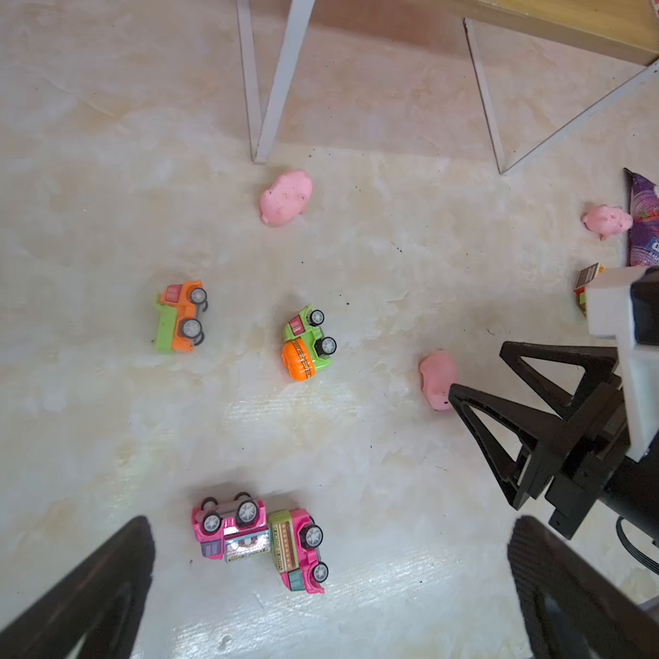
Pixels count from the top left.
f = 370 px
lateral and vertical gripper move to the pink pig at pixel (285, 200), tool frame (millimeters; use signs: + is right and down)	-36, -36
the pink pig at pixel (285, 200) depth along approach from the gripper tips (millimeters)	248
